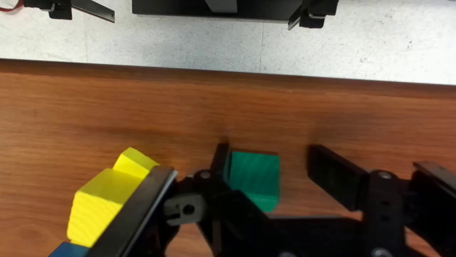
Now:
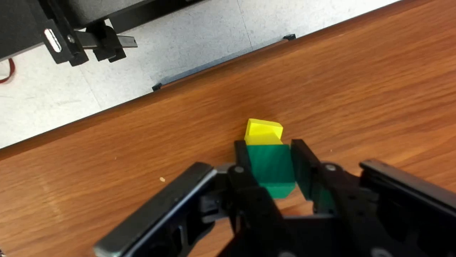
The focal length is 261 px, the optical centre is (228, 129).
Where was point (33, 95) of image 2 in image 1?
[29, 36]
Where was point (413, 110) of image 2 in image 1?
hidden
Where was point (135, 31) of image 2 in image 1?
[153, 19]
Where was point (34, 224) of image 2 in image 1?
out of view
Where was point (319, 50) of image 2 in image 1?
[249, 97]
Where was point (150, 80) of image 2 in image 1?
hidden
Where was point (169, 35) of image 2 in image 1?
[183, 37]
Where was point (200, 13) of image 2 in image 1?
[222, 29]
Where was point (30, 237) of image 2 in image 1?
out of view
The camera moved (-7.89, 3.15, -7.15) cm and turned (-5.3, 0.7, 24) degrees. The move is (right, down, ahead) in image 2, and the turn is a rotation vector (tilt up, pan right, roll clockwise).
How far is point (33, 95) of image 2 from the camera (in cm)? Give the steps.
Same point in image 1: (29, 36)
Lens distortion: small
Corrected for the turn = (29, 36) rotated by (5.3, -0.7, -24) degrees = (-7, 102)
Parallax in x = -7 - 33 = -40 px
Pixels from centre = -7 - 228 = -235 px
Depth = (focal length × move right - pixels from centre × move ahead) / parallax = (261 × (-7.89) - (-235) × (-7.15)) / (-40) = (-2059.29 - 1680.25) / (-40) = -3739.54 / (-40) = 93.5 cm
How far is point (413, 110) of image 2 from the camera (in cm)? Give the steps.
Same point in image 1: hidden, so can't triangulate
Depth by eye ≈ 24.2 cm
